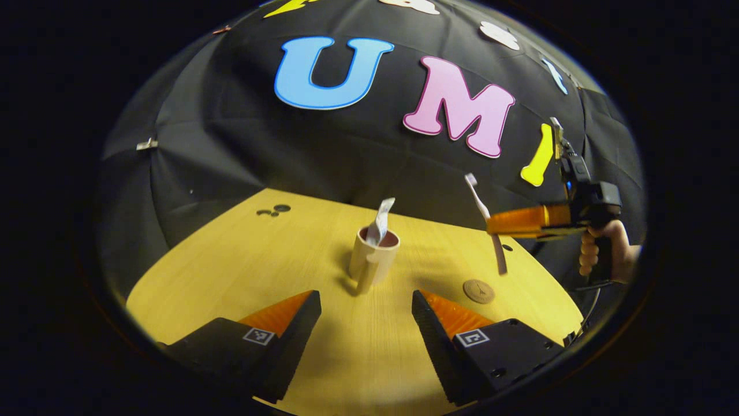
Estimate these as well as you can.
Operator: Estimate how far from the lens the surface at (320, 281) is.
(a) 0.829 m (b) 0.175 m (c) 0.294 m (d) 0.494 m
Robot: (c)
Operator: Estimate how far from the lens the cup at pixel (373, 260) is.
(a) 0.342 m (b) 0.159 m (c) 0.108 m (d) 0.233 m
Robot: (d)
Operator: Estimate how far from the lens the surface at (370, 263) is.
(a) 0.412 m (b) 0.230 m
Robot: (b)
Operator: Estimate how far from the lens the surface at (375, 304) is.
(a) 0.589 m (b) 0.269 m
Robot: (b)
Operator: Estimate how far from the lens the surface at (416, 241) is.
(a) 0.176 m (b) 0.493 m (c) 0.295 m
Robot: (b)
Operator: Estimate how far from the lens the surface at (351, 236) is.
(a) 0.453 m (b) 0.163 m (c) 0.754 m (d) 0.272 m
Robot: (a)
